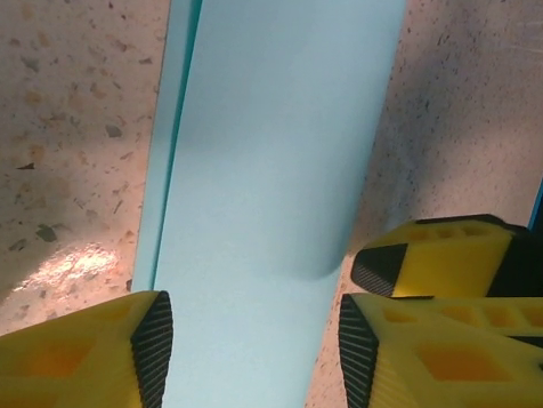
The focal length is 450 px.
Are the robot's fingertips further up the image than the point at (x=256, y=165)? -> no
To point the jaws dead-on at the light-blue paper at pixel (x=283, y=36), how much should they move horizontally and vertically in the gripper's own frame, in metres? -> right 0.008 and up 0.042
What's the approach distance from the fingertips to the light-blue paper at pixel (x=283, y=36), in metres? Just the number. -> 0.068
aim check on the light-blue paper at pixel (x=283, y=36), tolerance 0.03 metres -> no
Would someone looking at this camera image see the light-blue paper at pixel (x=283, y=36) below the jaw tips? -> no
